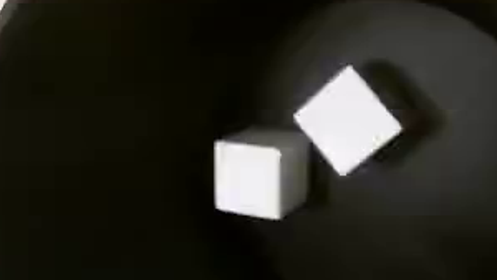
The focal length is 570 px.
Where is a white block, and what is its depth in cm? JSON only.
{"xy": [260, 163], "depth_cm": 19.0}
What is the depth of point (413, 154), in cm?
19.0
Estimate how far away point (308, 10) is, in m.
0.185
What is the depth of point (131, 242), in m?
0.198
